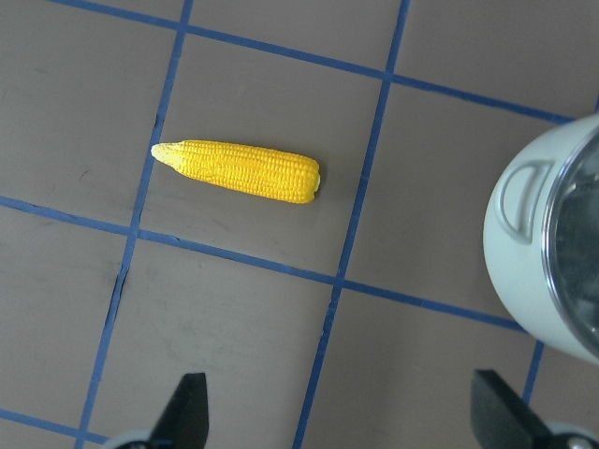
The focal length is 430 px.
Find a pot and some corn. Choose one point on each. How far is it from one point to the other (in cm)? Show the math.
Pot: at (541, 219), depth ≈ 36.2 cm
Corn: at (255, 170), depth ≈ 44.6 cm
Gap across the image ≈ 25.4 cm
Depth gap = 44.6 - 36.2 = 8.4 cm
Distance = sqrt(gap across the image^2 + depth gap^2) = sqrt(25.4^2 + 8.4^2) = 26.8 cm
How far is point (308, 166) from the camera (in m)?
0.450
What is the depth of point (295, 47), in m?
0.490
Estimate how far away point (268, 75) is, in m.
0.491
